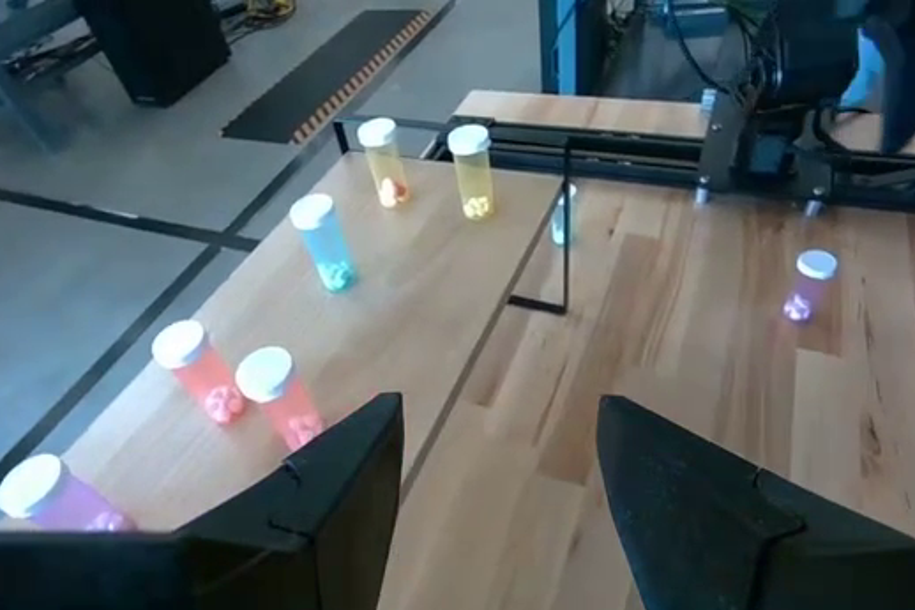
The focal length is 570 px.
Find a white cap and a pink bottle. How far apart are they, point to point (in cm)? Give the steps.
White cap: at (265, 370), depth ~ 26.0 cm
Pink bottle: at (182, 350), depth ~ 28.0 cm
Gap in the image plane ~ 4.9 cm
Depth gap = 28.0 - 26.0 = 2.0 cm
Total distance = sqrt(gap in the image plane**2 + depth gap**2) = sqrt(4.9**2 + 2.0**2) = 5.3 cm
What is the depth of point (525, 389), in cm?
48.2
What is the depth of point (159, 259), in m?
2.178
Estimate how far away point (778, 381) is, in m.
0.451
